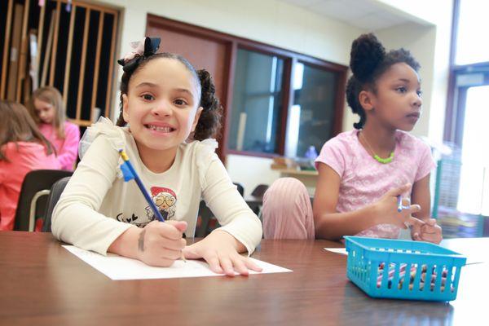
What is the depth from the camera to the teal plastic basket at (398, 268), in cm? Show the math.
Edge pixels: (346, 265), (460, 274)
Real span across the line of sight ≈ 16.4 cm
Span in the image = sqrt((460 - 346)^2 + (274 - 265)^2) = 114 px
Focal length ≈ 460 px
Distance from the camera = focal length * real span / span in the image = 460 * 16.4 / 114 = 66.2 cm
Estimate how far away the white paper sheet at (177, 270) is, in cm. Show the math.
Edge pixels: (72, 254), (291, 271)
Real span across the line of sight ≈ 33.6 cm
Span in the image = sqrt((291 - 72)^2 + (271 - 254)^2) = 220 px
Distance from the camera = focal length * real span / span in the image = 460 * 33.6 / 220 = 70.3 cm
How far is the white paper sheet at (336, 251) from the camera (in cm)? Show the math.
Edge pixels: (324, 248), (347, 253)
Real span across the line of sight ≈ 5.7 cm
Span in the image = sqrt((347 - 324)^2 + (253 - 248)^2) = 24 px
Distance from the camera = focal length * real span / span in the image = 460 * 5.7 / 24 = 109.2 cm
